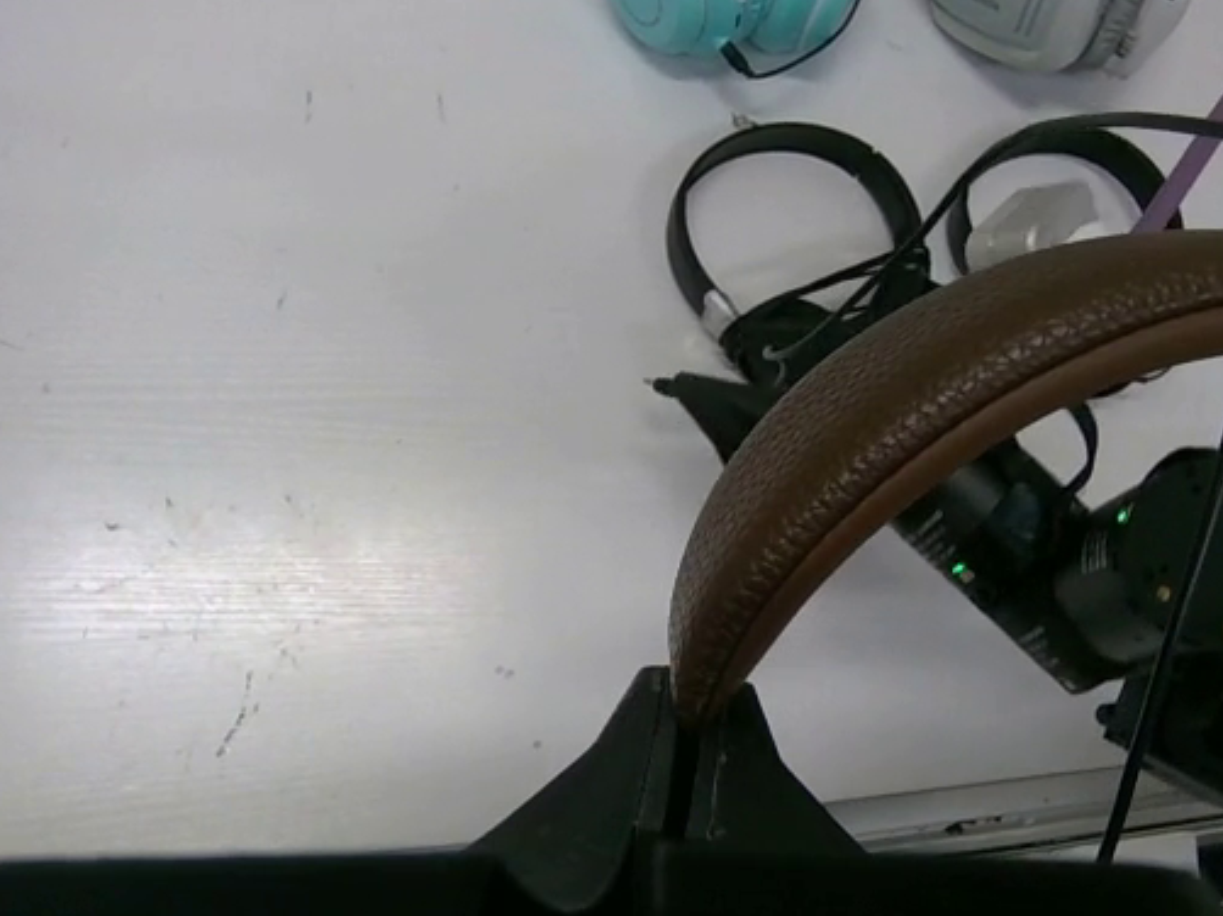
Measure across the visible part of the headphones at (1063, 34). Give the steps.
Physical size: about 12.7 cm
Edge pixels: (948, 34), (1170, 34)
Size in the image = 1170 - 948 = 222 px
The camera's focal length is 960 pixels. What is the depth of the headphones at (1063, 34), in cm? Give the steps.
Distance = focal length * physical size / size in the image = 960 * 12.7 / 222 = 54.9 cm
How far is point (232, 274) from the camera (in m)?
0.46
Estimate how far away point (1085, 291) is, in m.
0.11
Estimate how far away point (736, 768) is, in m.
0.10
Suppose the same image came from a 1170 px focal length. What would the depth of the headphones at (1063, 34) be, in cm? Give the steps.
Distance = focal length * physical size / size in the image = 1170 * 12.7 / 222 = 66.9 cm
